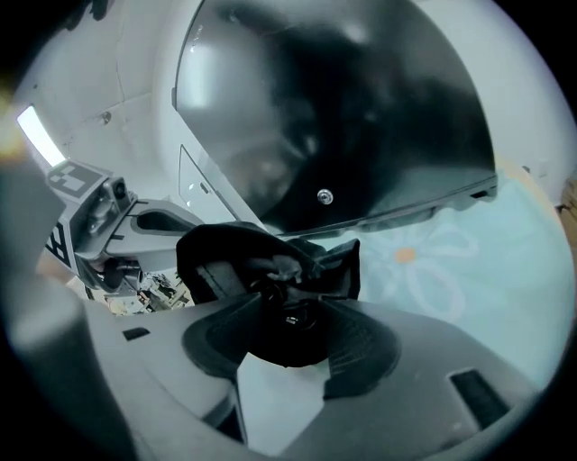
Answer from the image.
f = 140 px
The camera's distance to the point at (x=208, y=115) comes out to 181 mm.
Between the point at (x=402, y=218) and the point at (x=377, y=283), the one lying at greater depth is the point at (x=402, y=218).
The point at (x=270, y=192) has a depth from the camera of 229 mm.
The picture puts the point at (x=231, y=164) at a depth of 239 mm.
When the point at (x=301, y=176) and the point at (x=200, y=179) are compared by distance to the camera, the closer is the point at (x=301, y=176).
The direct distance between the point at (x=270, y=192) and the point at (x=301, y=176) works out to 73 mm.
